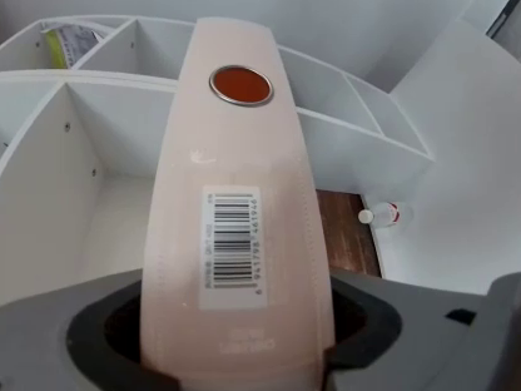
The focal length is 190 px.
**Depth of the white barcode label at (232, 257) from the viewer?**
I'd say 7.3 cm.

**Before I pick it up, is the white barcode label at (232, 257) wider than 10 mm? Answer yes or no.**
Yes

